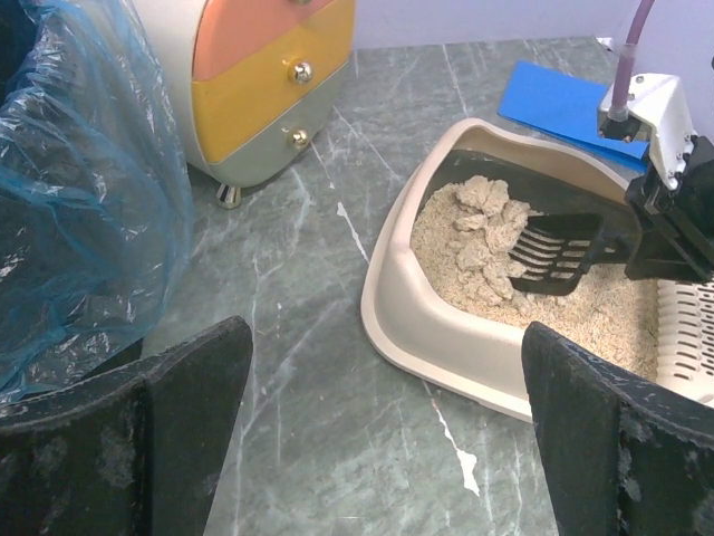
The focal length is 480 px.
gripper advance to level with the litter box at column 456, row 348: 4.5 inches
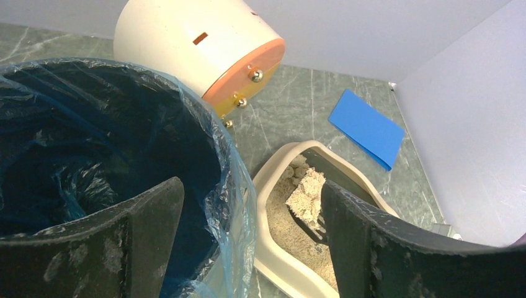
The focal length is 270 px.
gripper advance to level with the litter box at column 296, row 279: 1.3 inches
